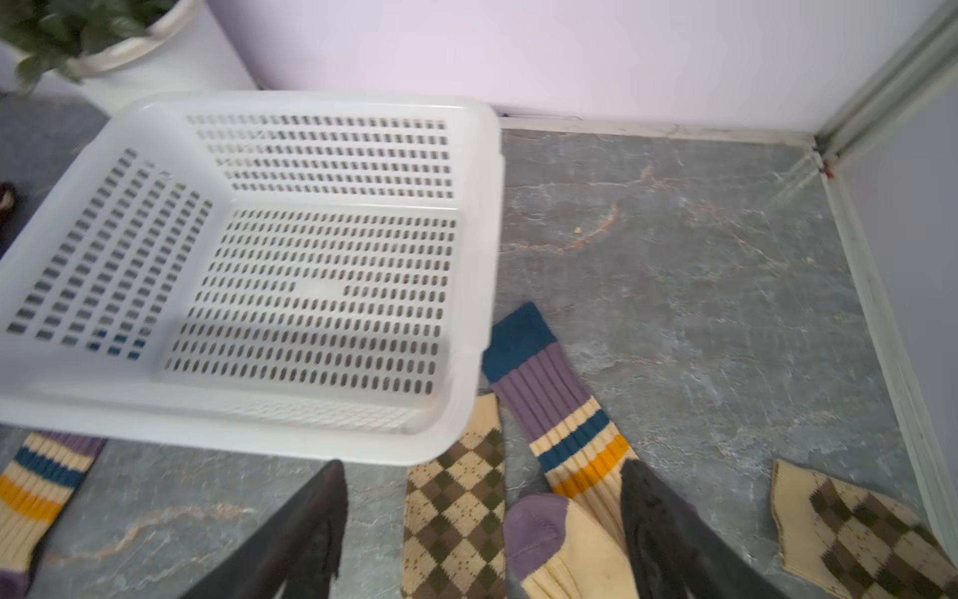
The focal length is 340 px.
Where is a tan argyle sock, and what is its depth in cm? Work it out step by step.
Pixel: (454, 558)
Edges: (406, 496), (504, 496)
Apparent size = 504 − 406 = 98 px
Actual size ≈ 7.5 cm
Depth = focal length × actual size / apparent size = 340 × 7.5 / 98 = 26.0 cm
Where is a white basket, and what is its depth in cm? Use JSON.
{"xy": [247, 271], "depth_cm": 35.3}
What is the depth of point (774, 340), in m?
0.30
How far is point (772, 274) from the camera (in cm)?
32.2
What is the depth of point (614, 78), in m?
0.36
